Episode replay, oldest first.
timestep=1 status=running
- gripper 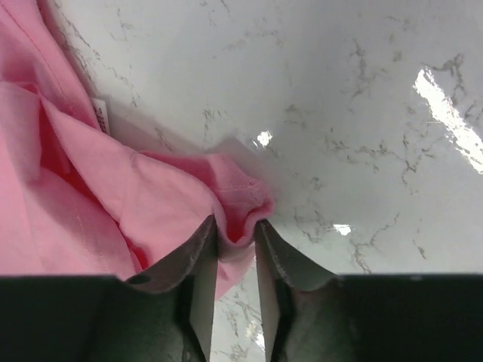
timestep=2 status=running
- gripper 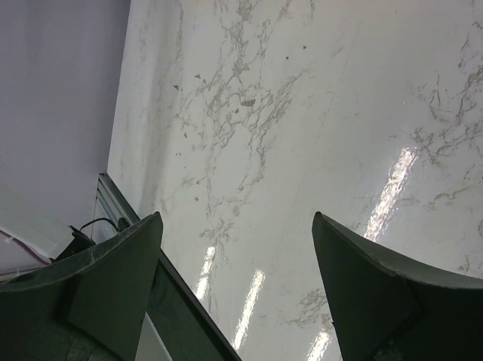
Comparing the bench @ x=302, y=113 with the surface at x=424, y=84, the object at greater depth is the bench @ x=302, y=113.
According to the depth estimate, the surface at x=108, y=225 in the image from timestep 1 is 165 mm from the camera.
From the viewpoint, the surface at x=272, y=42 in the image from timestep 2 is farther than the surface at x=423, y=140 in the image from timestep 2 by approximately 113 mm.
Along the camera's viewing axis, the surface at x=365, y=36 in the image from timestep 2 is 247 mm out.
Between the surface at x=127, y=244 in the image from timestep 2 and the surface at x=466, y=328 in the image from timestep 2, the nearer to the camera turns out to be the surface at x=466, y=328 in the image from timestep 2.
